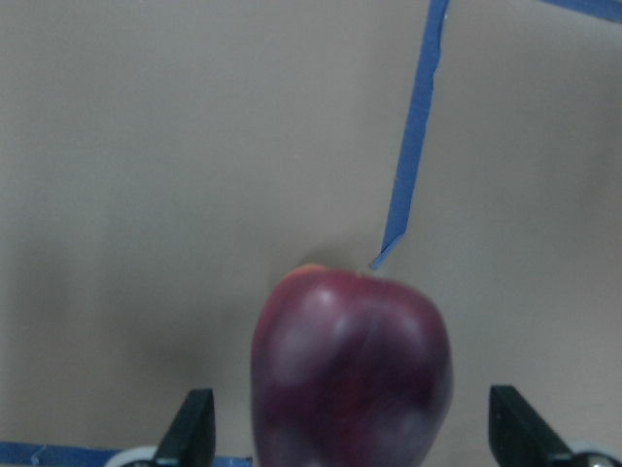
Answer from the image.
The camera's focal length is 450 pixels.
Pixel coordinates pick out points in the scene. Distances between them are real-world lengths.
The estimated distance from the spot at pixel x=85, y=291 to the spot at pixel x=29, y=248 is 0.027 metres.
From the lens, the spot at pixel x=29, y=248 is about 0.182 metres away.
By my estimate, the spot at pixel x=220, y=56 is 0.186 metres from the camera.
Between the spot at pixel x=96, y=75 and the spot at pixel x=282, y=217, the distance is 0.093 metres.
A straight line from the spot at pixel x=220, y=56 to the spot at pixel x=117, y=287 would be 0.105 metres long.
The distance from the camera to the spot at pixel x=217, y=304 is 0.196 metres.
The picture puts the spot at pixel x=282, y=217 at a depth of 0.197 metres.
